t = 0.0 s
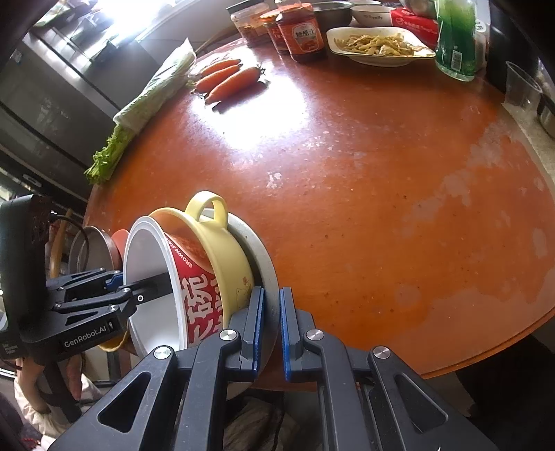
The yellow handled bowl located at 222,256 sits 0.104 m from the camera.
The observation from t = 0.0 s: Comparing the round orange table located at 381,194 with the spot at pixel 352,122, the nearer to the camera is the round orange table located at 381,194.
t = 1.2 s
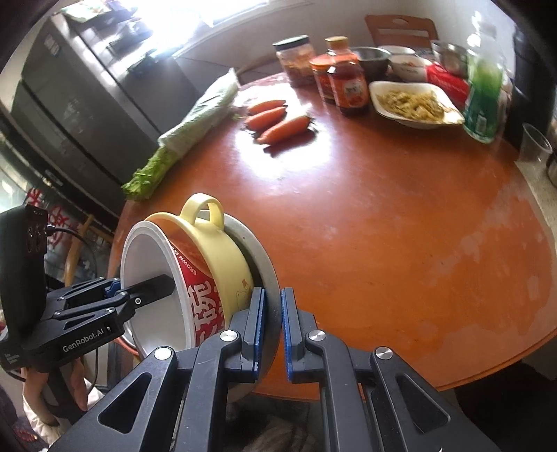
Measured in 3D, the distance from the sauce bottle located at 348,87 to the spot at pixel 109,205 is 1.776 m.
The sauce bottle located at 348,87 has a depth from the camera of 0.280 m.
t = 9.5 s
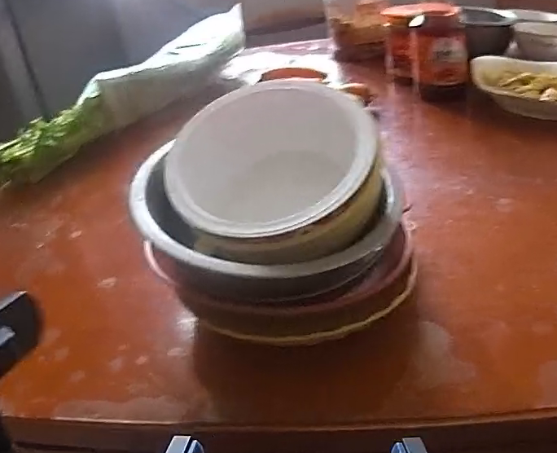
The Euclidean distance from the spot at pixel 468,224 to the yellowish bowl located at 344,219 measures 0.149 m.
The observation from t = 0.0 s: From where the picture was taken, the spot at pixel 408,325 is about 0.120 m away.
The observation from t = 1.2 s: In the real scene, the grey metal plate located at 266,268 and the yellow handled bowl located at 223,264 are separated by 0.026 m, point to point.
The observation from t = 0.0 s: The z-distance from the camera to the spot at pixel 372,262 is 0.145 m.
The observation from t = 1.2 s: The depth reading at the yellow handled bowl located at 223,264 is 0.102 m.
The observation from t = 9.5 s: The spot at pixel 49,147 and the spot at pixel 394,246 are 0.441 m apart.
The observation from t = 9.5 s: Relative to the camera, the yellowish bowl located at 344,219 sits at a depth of 0.234 m.
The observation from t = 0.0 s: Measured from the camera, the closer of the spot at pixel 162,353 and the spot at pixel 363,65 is the spot at pixel 162,353.
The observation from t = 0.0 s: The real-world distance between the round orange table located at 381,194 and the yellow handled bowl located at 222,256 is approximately 0.135 m.
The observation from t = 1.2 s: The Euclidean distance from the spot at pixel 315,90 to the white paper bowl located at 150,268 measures 0.522 m.
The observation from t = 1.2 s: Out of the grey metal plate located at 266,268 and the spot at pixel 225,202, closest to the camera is the grey metal plate located at 266,268.
